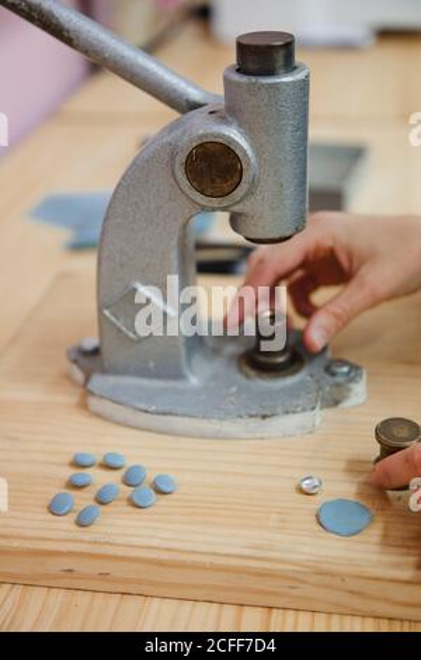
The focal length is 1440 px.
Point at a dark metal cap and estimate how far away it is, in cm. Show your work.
Position in the image: (265, 54)
Edges: (237, 55), (293, 52)
Size in the image = √((293 − 237)² + (55 − 52)²) = 56 px
Real size ≈ 2.6 cm
Depth = focal length × real size ÷ size in the image = 1440 × 2.6 ÷ 56 = 66.9 cm
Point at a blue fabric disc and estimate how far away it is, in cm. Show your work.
Position in the image: (344, 517)
Edges: (317, 516), (372, 518)
Size in the image = √((372 − 317)² + (518 − 516)²) = 55 px
Real size ≈ 2.6 cm
Depth = focal length × real size ÷ size in the image = 1440 × 2.6 ÷ 55 = 68.1 cm
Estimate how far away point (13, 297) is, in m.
0.894
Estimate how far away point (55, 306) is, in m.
0.870
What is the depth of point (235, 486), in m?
0.703
